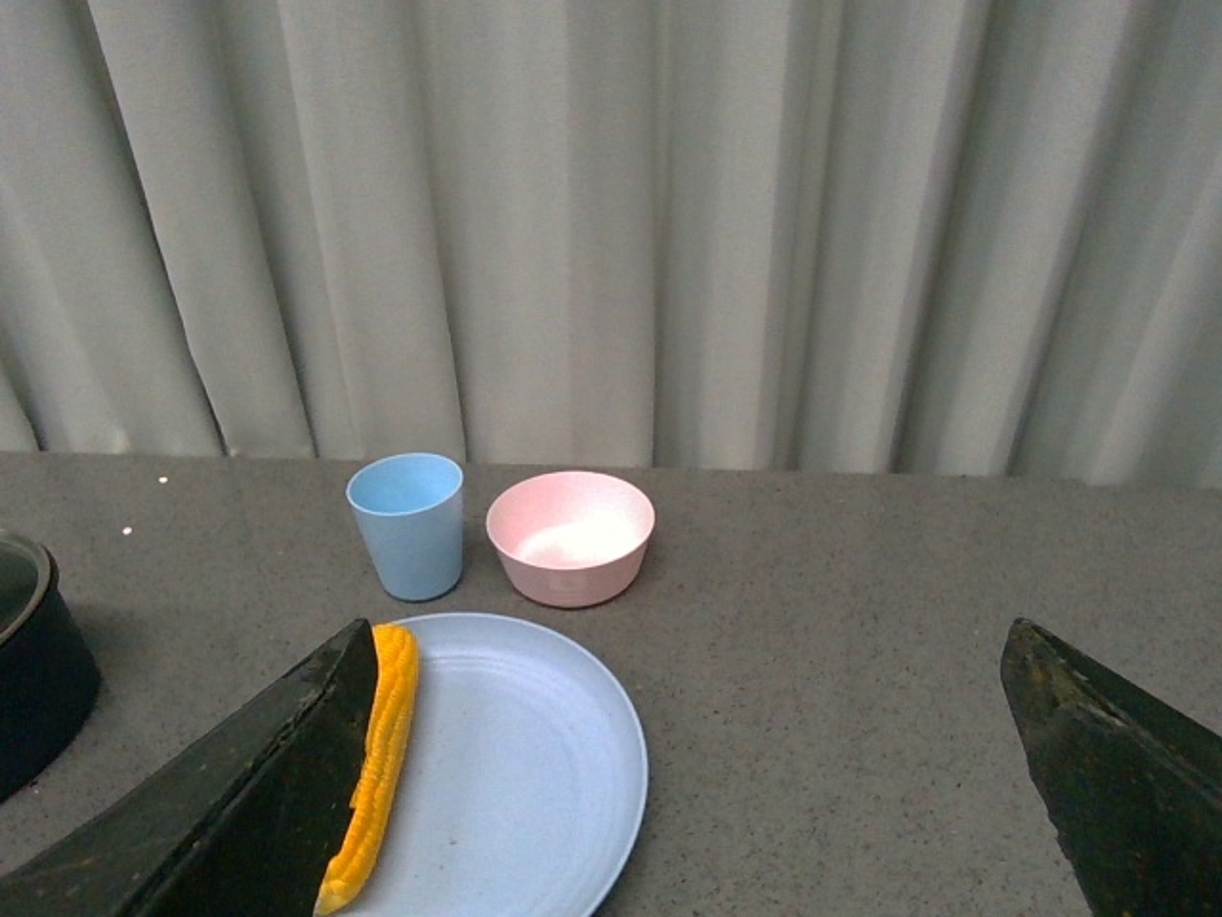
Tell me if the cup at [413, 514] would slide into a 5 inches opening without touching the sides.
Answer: Yes.
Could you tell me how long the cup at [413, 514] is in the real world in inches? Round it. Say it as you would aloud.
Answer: Four inches.
